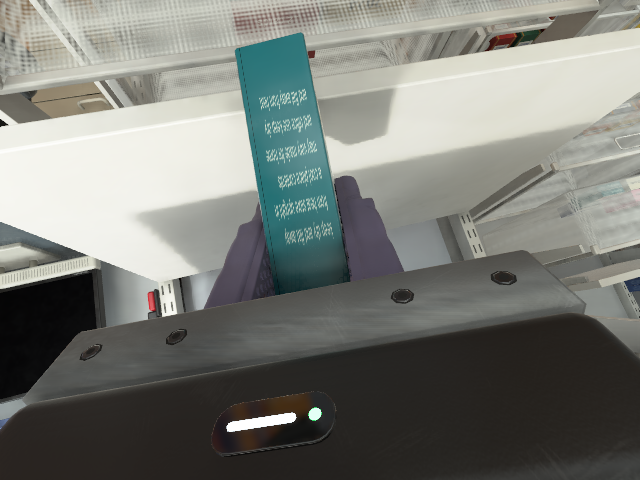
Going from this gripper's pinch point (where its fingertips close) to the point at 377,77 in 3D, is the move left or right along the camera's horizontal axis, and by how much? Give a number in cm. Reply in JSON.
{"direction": "right", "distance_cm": 4.6}

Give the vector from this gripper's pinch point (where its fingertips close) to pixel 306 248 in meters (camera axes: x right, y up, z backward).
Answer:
(0.000, -0.024, 0.061)

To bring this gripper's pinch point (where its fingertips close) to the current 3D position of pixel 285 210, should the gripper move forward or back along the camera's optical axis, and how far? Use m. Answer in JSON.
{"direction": "back", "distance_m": 0.059}

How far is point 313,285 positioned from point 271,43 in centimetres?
10.0

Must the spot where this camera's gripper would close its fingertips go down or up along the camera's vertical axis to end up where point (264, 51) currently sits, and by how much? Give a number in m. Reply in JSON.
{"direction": "up", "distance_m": 0.057}

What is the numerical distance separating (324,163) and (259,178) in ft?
0.086

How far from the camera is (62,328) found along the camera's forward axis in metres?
0.994

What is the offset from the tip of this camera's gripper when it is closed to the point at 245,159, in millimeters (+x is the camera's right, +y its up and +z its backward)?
(-57, 46, -86)

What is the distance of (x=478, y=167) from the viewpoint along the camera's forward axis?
17.12 inches

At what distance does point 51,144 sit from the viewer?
0.200 m

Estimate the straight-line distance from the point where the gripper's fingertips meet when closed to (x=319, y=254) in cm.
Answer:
6.8

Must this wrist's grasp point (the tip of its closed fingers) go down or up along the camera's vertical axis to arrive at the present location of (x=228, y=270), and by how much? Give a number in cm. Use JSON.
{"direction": "down", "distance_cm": 3.1}

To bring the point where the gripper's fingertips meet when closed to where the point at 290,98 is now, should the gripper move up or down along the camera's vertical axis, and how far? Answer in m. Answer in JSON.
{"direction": "up", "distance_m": 0.036}

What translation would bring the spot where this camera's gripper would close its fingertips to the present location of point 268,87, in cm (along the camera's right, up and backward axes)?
(-1.6, 4.1, 5.3)

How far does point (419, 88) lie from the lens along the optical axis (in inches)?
9.44

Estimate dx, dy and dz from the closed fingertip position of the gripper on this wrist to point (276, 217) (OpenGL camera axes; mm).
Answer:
(-12, -12, 59)

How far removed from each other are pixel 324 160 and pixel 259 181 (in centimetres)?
2.7

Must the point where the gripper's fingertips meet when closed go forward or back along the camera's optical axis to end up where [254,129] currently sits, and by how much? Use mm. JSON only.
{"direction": "back", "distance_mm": 54}

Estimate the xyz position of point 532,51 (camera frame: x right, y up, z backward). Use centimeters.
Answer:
(16.3, 14.5, -25.0)

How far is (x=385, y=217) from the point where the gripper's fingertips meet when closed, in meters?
0.388
